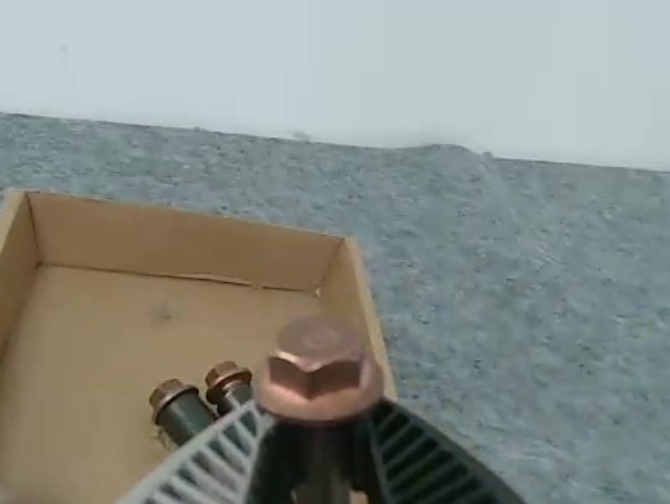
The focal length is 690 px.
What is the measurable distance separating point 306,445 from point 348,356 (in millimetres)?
17

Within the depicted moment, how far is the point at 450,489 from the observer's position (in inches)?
3.65

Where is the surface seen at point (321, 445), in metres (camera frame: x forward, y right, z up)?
(0.111, -0.002, -0.031)

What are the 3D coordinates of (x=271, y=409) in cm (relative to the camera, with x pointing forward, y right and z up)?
(10.8, -1.0, -2.5)

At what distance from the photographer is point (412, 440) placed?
0.348ft

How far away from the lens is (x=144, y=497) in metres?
0.093

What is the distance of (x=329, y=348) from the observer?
0.353ft

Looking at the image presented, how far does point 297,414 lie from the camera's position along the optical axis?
0.351 feet

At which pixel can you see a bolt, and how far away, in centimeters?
[320, 366], 10.5 centimeters

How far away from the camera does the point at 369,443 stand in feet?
0.348

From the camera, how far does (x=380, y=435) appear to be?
107mm

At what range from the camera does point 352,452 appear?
0.114 meters
